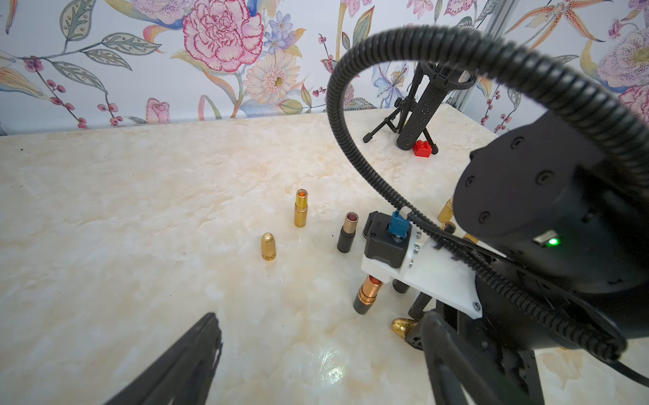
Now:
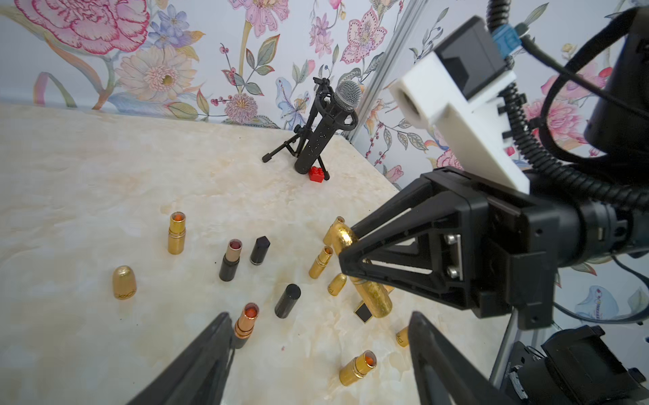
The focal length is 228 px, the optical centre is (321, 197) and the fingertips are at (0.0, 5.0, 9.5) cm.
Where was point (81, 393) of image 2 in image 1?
[251, 325]
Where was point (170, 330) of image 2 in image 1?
[304, 289]
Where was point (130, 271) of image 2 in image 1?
[272, 238]
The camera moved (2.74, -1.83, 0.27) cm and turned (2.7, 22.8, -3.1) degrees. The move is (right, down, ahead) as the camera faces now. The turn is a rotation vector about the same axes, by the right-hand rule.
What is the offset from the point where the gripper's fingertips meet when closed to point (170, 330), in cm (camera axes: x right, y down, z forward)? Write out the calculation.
In image 1: (304, 289)
Lens distortion: small
Without the rotation = (304, 289) rotated by (-2.7, -22.8, 3.1) degrees = (197, 311)
Parallax in x = 197 - 170 = 27 px
Pixels from centre = 197 - 321 = -124 px
Depth = (focal length * move right - pixels from centre * move ahead) / parallax = (228 * 2.74 - (-124) * 0.27) / 27 = (624.72 - (-33.48)) / 27 = 658.2 / 27 = 24.4 cm
Right of the camera: about -16.2 cm
Down from the camera: about 13.4 cm
Offset = (right, down, depth) - fingertips = (-16.2, 13.4, 24.4) - (0.0, 5.0, 9.5) = (-16.2, 8.4, 14.9) cm
Would the fingertips close on that exact spot? no
